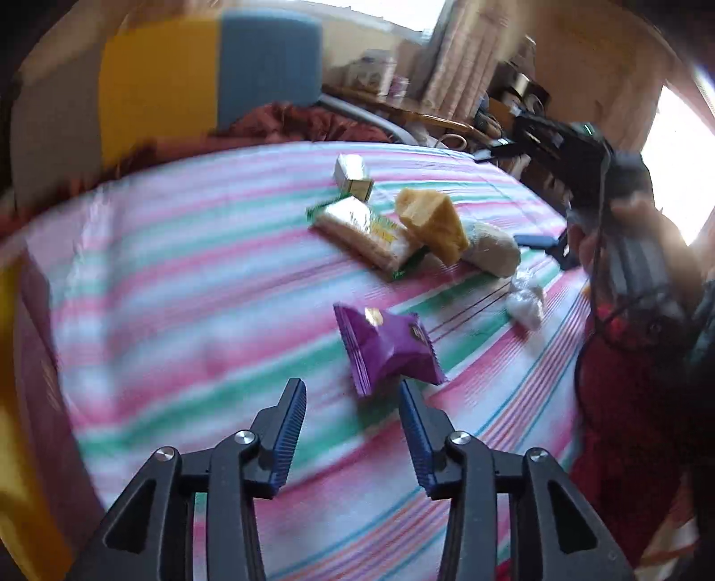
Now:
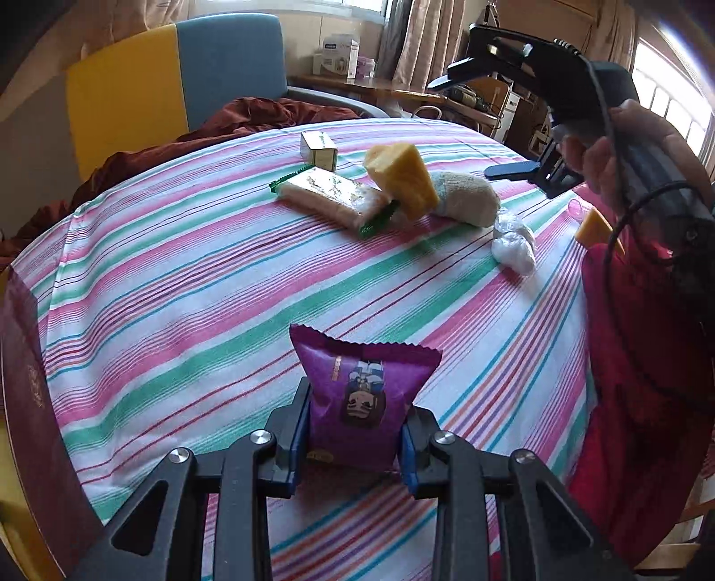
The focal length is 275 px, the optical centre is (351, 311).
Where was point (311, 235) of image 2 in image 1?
[344, 270]
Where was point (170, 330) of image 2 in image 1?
[203, 350]
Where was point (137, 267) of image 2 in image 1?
[166, 274]
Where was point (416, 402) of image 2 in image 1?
hidden
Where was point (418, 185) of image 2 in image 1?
[450, 234]
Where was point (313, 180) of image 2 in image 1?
[351, 215]
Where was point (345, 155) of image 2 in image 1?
[378, 185]
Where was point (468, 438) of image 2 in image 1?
hidden
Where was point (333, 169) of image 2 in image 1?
[366, 199]
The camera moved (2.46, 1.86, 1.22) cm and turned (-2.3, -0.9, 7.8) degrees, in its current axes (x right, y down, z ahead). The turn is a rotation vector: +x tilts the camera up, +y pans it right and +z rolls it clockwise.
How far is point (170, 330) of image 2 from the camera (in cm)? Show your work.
In image 1: (203, 350)
Lens distortion: too large to triangulate
Depth by eye ≈ 14.0 cm
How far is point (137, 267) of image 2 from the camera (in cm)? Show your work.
In image 1: (166, 274)
Lens distortion: too large to triangulate
Depth by eye ≈ 16.6 cm
